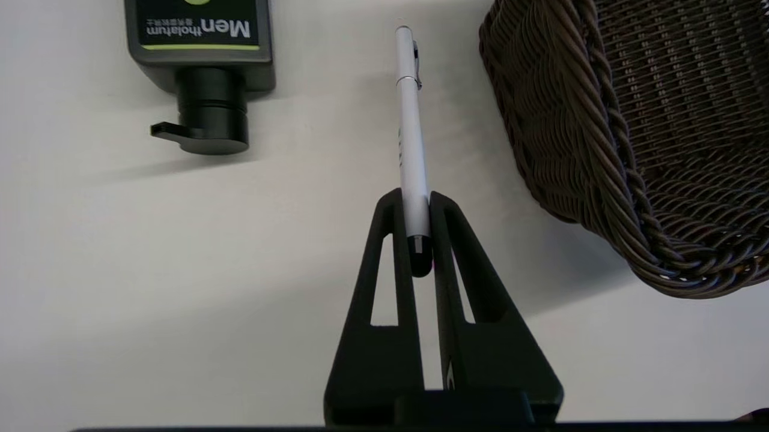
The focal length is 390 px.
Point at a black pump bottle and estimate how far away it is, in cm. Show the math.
Location: (199, 39)
Opposite edges: (149, 77), (274, 77)
Apparent size = 274 − 149 = 125 px
True size ≈ 5.9 cm
Depth = focal length × true size ÷ apparent size = 390 × 5.9 ÷ 125 = 18.4 cm
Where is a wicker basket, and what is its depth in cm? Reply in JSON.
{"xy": [631, 77], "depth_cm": 26.3}
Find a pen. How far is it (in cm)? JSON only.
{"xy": [415, 192], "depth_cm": 12.6}
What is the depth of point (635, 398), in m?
0.260
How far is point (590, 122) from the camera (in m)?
0.153
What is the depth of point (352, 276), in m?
0.223
